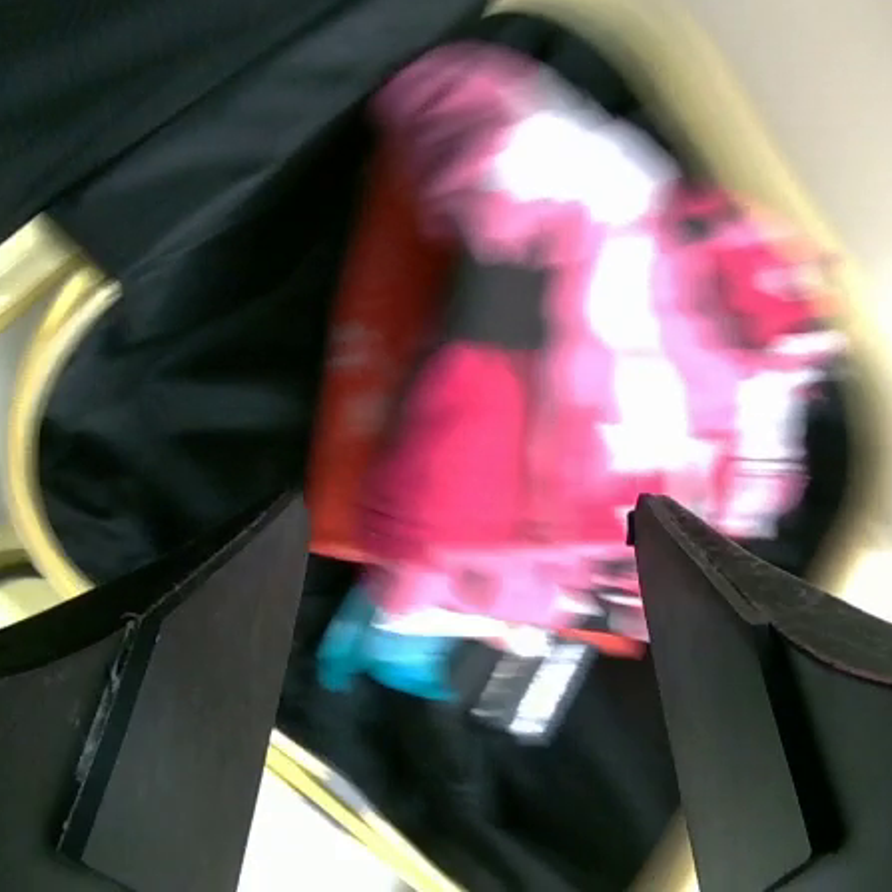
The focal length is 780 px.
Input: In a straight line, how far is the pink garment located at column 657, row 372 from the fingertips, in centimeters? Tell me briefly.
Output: Close to 27.0cm.
